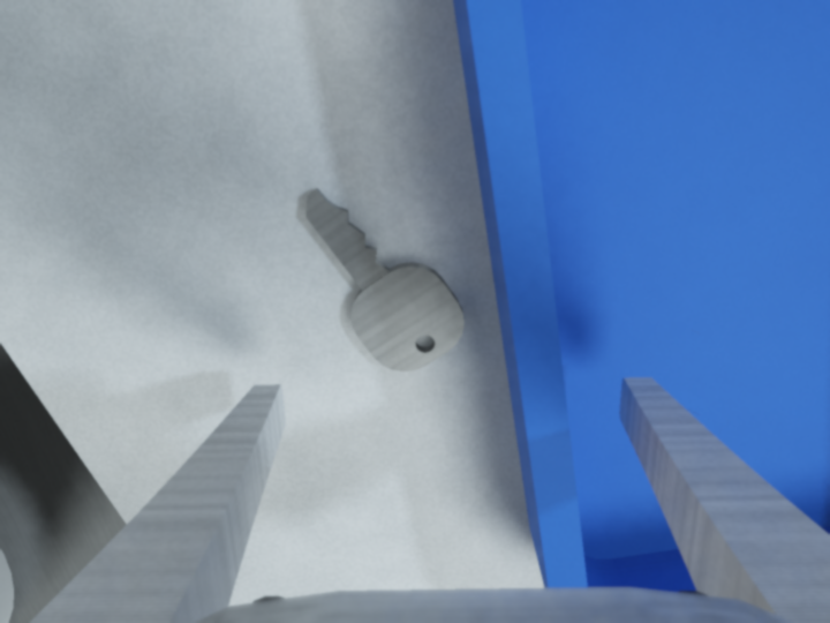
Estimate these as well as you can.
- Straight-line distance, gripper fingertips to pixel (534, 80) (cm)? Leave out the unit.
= 6.0
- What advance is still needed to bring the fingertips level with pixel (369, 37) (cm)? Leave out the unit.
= 1.6
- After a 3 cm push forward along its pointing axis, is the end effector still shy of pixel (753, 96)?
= no
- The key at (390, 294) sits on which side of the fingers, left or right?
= left
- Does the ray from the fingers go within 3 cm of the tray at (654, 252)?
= no
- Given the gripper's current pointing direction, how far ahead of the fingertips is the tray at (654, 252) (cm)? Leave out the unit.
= 1.4
